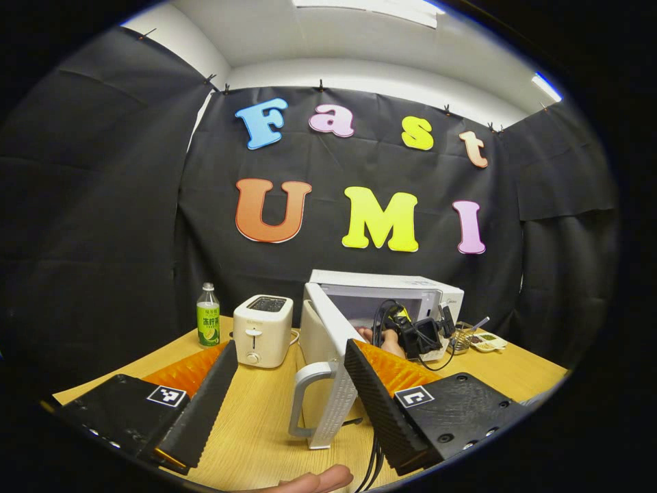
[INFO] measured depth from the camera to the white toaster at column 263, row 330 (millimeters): 411
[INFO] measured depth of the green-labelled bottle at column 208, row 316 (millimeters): 448
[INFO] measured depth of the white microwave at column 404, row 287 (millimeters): 511
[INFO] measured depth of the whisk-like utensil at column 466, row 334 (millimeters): 547
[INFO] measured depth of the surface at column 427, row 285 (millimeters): 547
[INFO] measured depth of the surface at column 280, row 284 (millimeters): 816
